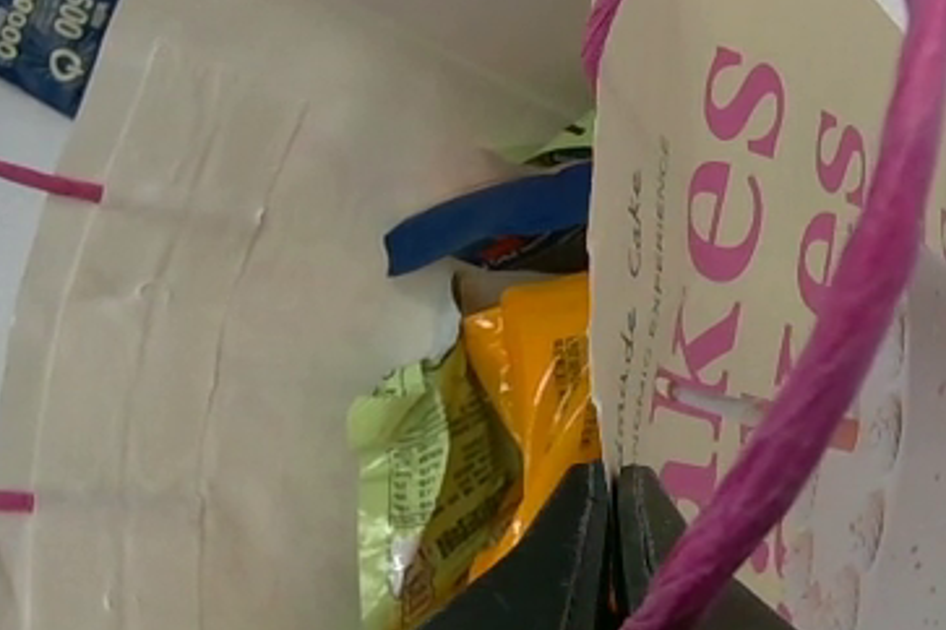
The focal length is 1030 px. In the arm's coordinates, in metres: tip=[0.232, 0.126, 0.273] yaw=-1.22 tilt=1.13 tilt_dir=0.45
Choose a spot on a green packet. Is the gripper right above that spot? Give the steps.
Green packet: at (426, 438)
Going straight down, the gripper lands at: (759, 568)
Offset right in the image ≈ -0.074 m
Offset up in the image ≈ 0.027 m
Image right, in the arm's axes = (cos(yaw), sin(yaw)) = (cos(-1.22), sin(-1.22)) = (0.344, -0.939)
Image up, in the arm's axes = (-sin(yaw), cos(yaw)) = (0.939, 0.344)
Move = offset right * image right + offset up * image up = -0.074 * (0.344, -0.939) + 0.027 * (0.939, 0.344) = (0.000, 0.079) m
Goal = tip + move = (0.232, 0.126) + (0.000, 0.079) = (0.232, 0.205) m
Length of the move = sqrt(0.000^2 + 0.079^2) = 0.079 m
Lined up (within 0.02 m)? 0.079 >= 0.02, so no
